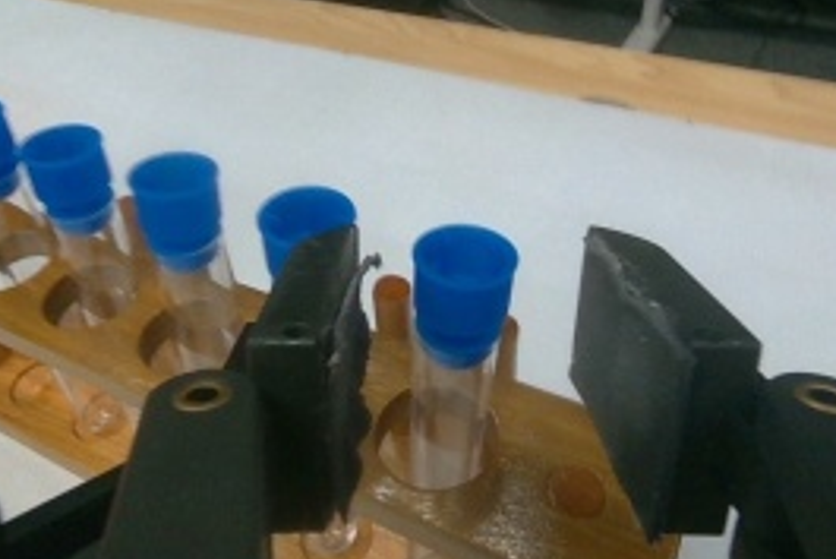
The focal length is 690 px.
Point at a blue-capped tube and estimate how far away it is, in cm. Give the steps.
Position in the image: (175, 178)
Edges: (158, 265), (227, 255)
Apparent size = √((227 - 158)² + (265 - 255)²) = 70 px
Real size ≈ 1.3 cm
Distance from the camera = focal length × real size / apparent size = 690 × 1.3 / 70 = 12.8 cm
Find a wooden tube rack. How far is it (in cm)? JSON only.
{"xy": [534, 525], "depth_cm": 11.5}
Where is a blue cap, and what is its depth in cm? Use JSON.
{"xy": [465, 257], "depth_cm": 10.5}
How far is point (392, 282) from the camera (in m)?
0.175
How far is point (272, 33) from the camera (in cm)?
48.7
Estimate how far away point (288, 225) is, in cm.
9.6
